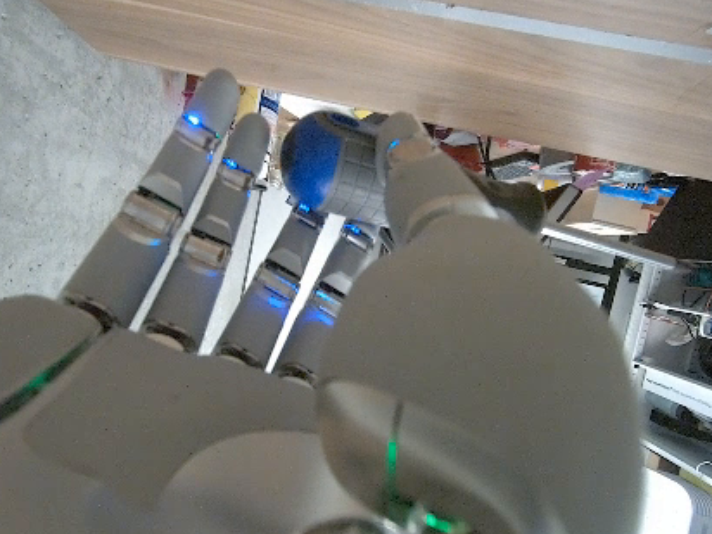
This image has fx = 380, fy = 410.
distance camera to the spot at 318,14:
363 millimetres
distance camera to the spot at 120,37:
466 millimetres
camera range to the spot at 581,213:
1274 millimetres
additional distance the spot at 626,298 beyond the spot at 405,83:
1862 millimetres
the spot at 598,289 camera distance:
2246 millimetres
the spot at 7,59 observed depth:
384 millimetres
